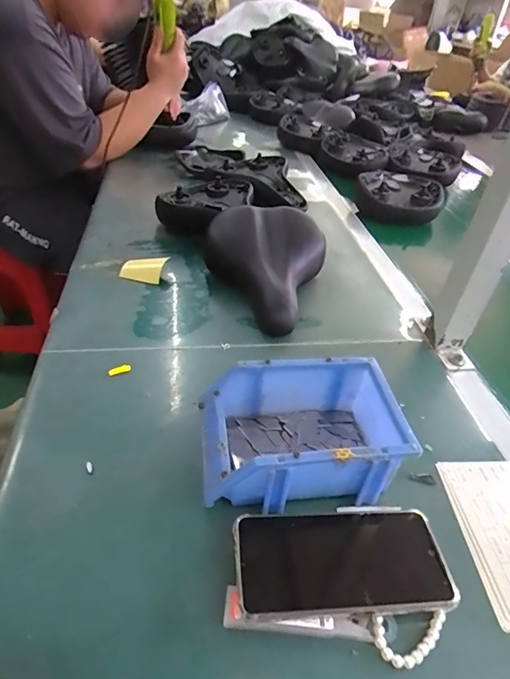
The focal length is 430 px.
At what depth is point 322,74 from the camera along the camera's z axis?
6.695 ft

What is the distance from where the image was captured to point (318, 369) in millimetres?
438

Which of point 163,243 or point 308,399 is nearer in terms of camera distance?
point 308,399

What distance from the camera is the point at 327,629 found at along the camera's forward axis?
0.310 metres

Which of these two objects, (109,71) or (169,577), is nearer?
(169,577)

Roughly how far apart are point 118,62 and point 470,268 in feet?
5.222

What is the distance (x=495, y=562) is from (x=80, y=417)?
1.354ft

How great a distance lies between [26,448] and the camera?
0.426 metres

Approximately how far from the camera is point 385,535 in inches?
13.89

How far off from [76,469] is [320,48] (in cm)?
224.5

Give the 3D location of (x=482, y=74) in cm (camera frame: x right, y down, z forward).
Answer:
(113.3, -131.8, 215.0)

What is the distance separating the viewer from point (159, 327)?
1.917 feet

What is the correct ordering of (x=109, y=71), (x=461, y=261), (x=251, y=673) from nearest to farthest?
(x=251, y=673)
(x=461, y=261)
(x=109, y=71)

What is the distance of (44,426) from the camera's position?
44.7cm

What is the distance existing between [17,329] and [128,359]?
129.2 centimetres

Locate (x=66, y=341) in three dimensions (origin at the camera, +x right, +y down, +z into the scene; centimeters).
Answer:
(-23.3, 0.3, 53.5)

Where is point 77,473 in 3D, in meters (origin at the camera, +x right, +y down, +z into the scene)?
(-0.165, 0.125, 0.403)

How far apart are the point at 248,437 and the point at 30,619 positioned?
22.7cm

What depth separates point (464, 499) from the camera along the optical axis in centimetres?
41.1

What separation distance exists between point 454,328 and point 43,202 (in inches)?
42.14

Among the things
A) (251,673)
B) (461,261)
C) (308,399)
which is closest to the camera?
(251,673)

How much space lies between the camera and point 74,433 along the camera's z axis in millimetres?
440
